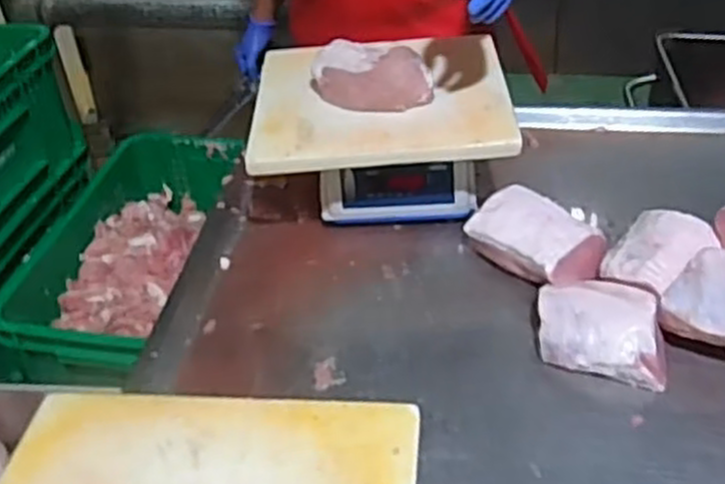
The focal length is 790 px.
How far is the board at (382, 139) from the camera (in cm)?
116.3
